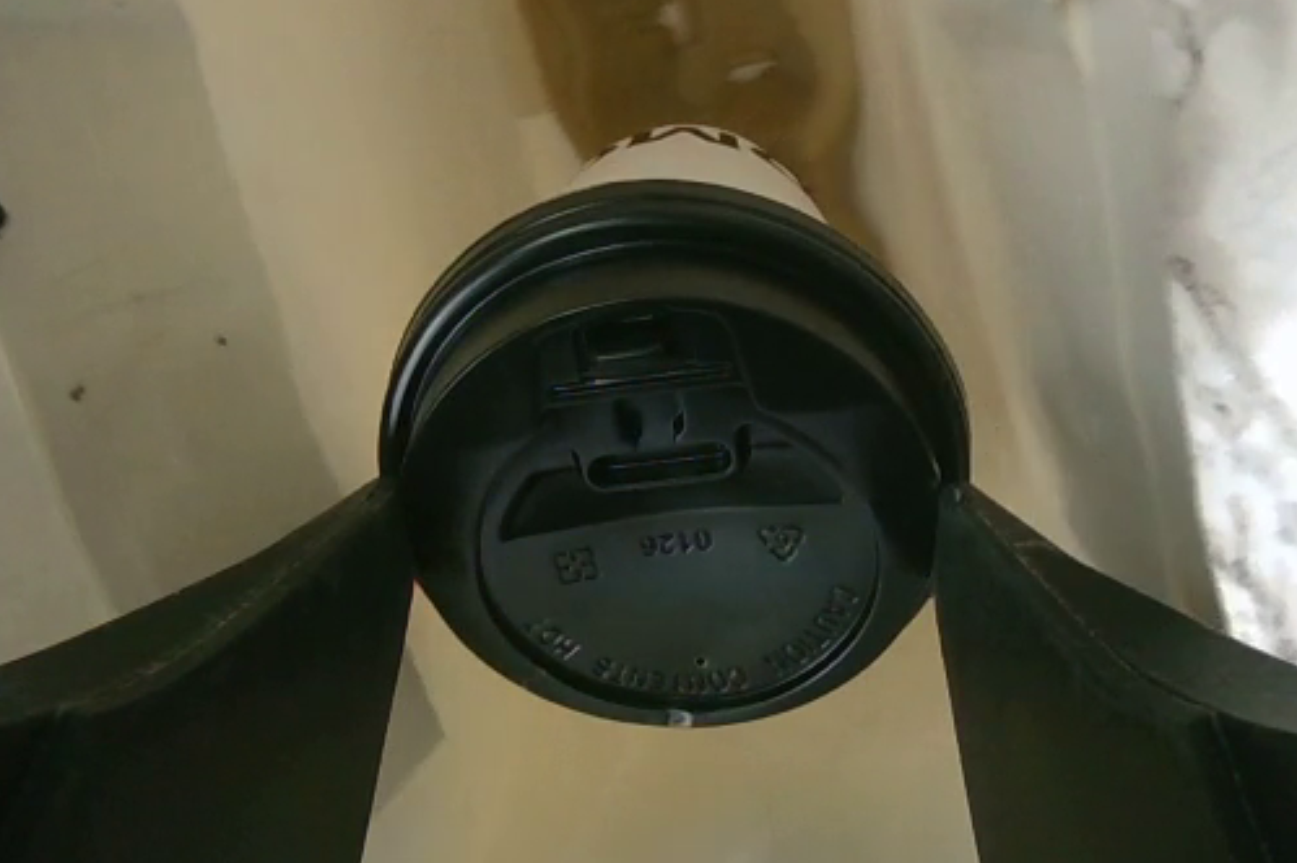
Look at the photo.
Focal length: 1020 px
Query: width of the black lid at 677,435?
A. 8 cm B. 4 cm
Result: A. 8 cm
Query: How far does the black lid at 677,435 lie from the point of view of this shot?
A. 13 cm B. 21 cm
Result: A. 13 cm
